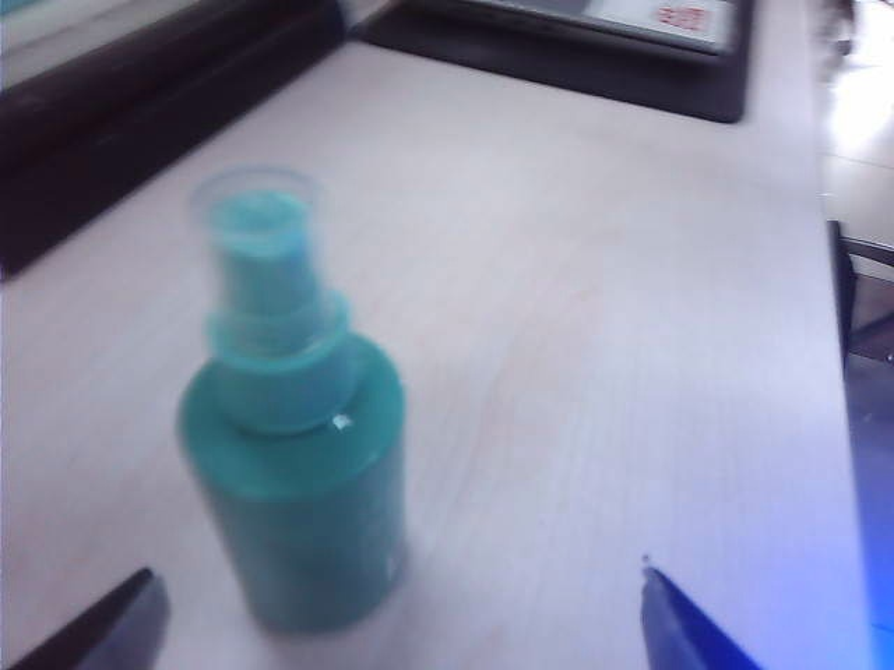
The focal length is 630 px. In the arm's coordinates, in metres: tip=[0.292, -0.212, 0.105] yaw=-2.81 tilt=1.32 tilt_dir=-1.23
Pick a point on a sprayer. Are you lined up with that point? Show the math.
Sprayer: pixel (301, 490)
Where the gripper would land if lowered straight down: below the picture
Error right in the picture ≈ -0.019 m
Error up in the picture ≈ 0.021 m
Picture right, in the arm's axes = (cos(yaw), sin(yaw)) = (cos(-2.81), sin(-2.81)) = (-0.946, -0.326)
Picture up, in the arm's axes = (-sin(yaw), cos(yaw)) = (0.326, -0.946)
Move = error right × picture right + error up × picture up = -0.019 × (-0.946, -0.326) + 0.021 × (0.326, -0.946) = (0.025, -0.014) m
New position = tip + move = (0.292, -0.212) + (0.025, -0.014) = (0.317, -0.226) m
Distance to move = √(0.025² + (-0.014)²) = 0.029 m
Lined up (within 0.02 m)? 0.029 ≥ 0.02, so no
